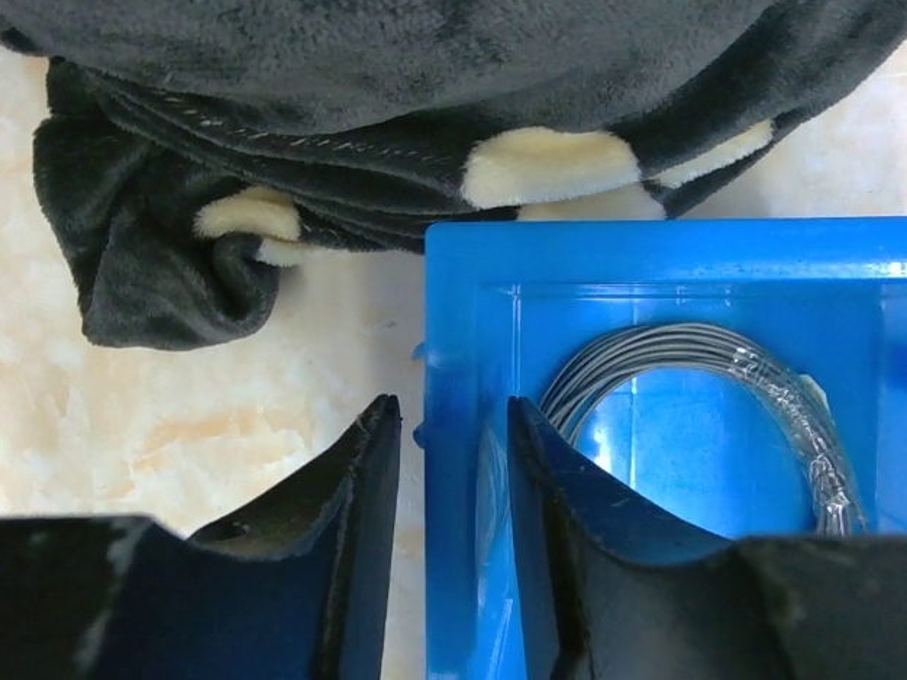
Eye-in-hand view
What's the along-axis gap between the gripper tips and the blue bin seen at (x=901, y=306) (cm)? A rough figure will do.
Around 6 cm
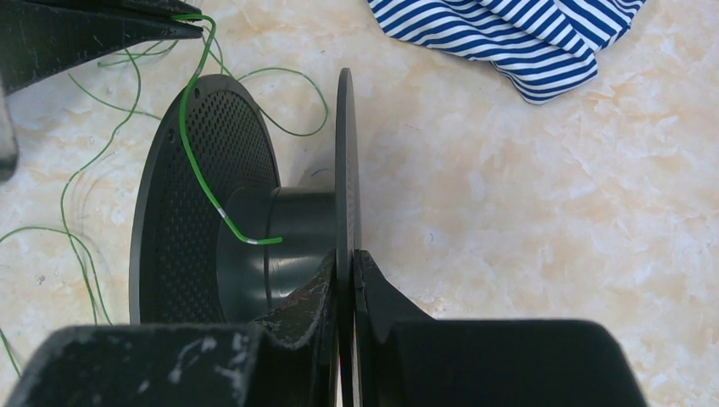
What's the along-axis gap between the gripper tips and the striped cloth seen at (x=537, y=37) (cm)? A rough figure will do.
Around 20 cm
